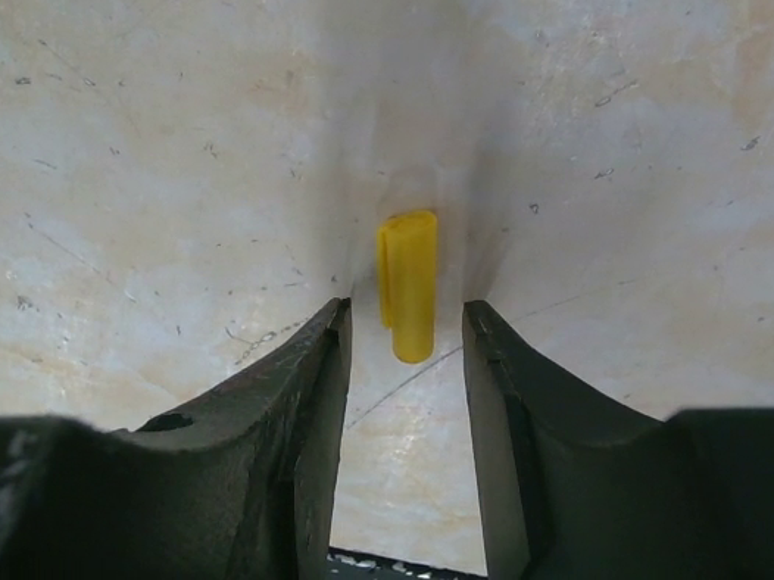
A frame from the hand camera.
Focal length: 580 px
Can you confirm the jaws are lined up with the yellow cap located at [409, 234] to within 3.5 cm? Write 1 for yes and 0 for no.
1
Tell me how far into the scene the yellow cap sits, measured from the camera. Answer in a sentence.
The camera depth at the yellow cap is 13 cm.
